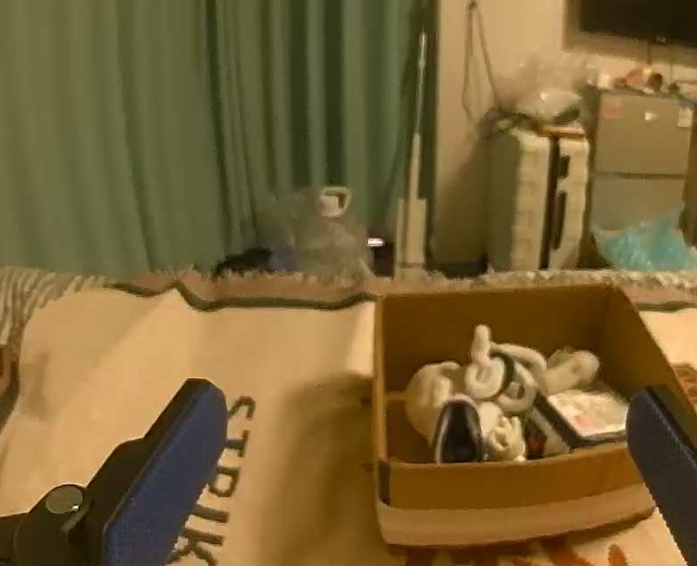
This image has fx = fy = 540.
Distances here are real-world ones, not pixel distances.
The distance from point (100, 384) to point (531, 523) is 0.40 m.
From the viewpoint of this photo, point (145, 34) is 1.46 m away.
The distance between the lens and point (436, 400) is 0.41 m.
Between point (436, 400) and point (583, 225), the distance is 1.61 m.
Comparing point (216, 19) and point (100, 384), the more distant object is point (216, 19).
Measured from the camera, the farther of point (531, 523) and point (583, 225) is point (583, 225).
